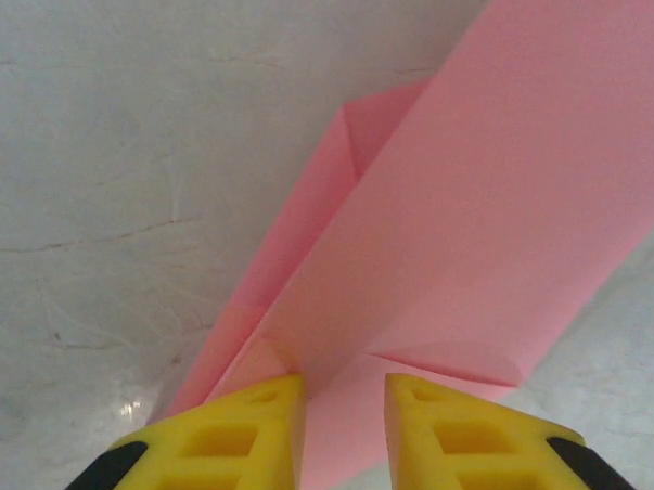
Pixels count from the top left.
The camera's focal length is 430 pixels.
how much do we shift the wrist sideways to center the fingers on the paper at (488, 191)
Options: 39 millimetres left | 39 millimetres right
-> 39 millimetres right
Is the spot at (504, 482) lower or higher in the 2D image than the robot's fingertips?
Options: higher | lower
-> lower
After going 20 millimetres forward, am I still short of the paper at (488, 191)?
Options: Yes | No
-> Yes
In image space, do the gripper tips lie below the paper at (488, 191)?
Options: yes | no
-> yes
